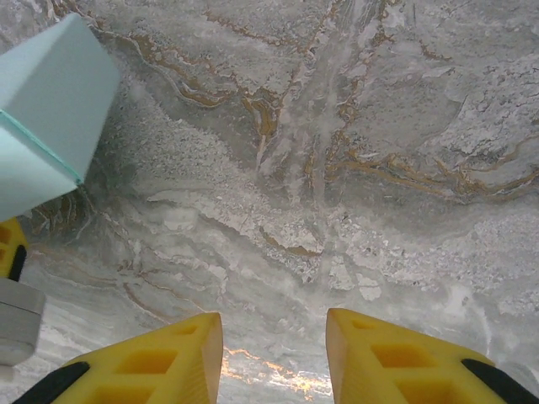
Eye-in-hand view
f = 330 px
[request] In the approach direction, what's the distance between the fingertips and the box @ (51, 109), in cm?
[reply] About 7.9 centimeters along the axis.
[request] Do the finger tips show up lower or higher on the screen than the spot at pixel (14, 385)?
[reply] The finger tips are higher in the photo.
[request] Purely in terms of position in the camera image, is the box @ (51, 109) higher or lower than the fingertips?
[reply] The box @ (51, 109) is higher in the camera image.
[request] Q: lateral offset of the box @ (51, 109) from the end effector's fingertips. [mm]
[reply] Estimate: 98 millimeters left.
